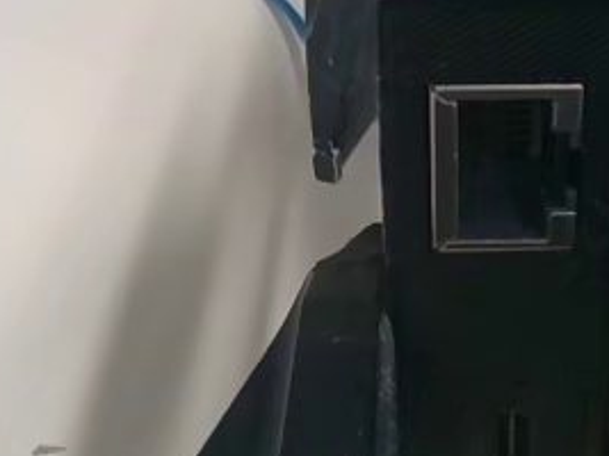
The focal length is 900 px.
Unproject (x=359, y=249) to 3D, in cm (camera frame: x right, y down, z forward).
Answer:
(0.6, 0.2, 9.1)

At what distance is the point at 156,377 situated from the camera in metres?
0.222

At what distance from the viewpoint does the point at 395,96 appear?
0.077 m

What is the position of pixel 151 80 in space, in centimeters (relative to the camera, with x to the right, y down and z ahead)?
(-5.2, -5.1, 31.5)

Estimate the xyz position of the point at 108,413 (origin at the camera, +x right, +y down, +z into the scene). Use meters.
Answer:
(-0.044, 0.042, 0.212)

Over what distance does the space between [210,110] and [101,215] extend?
67 millimetres

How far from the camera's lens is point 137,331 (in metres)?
0.232

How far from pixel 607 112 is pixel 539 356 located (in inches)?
0.90

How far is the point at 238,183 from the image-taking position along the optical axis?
0.930ft

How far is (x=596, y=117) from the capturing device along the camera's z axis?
0.075 m

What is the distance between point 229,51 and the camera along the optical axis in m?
0.342

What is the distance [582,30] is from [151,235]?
19.6cm

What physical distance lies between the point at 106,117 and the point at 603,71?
0.777ft

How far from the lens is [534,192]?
3.06 inches

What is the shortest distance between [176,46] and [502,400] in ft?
0.900

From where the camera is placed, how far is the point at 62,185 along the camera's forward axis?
26.5 centimetres

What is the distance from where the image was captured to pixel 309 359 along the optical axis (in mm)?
74

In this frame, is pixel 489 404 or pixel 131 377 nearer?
pixel 489 404
